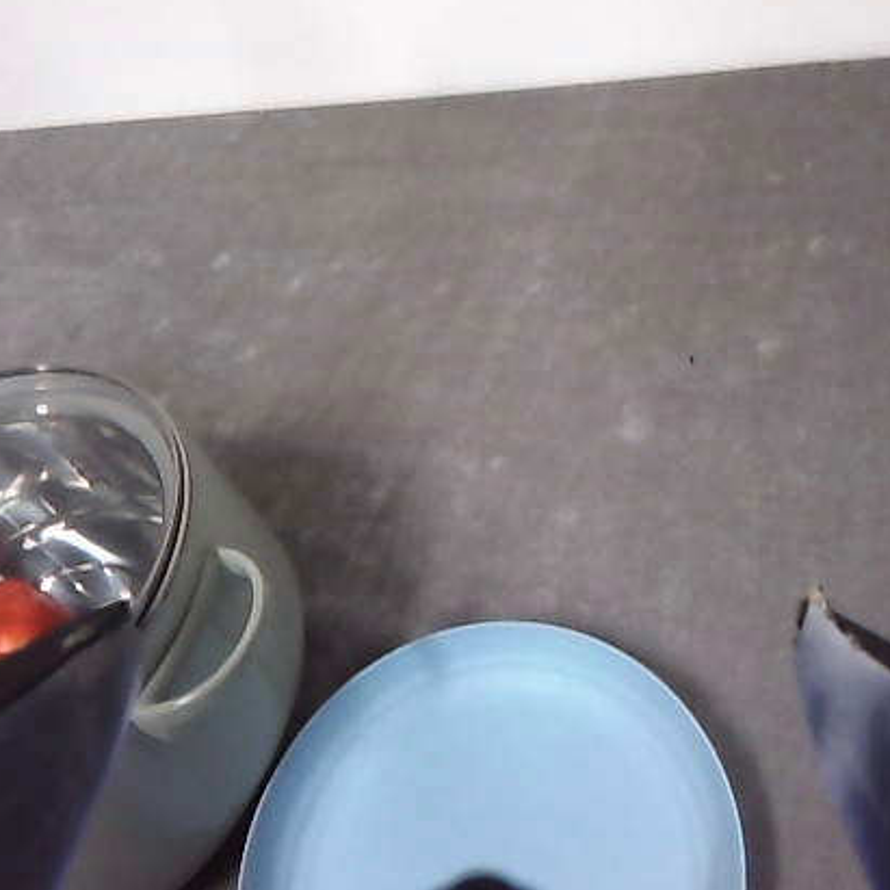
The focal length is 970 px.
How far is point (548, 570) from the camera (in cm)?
47.8
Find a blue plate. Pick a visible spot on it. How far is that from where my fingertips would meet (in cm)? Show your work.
Where the fingertips would meet: pixel (466, 624), depth ≈ 13.4 cm
Blue plate: pixel (516, 752), depth ≈ 42.1 cm
Forward = object depth − fingertip depth = 42.1 − 13.4 = 28.7 cm
Right of the fingertips ≈ 2.1 cm
Down from the fingertips ≈ 11.0 cm
Total distance = √(forward² + right² + down²) = √(28.7² + 2.1² + 11.0²) = 30.8 cm
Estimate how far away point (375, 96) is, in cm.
82.0
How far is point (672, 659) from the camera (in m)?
0.43
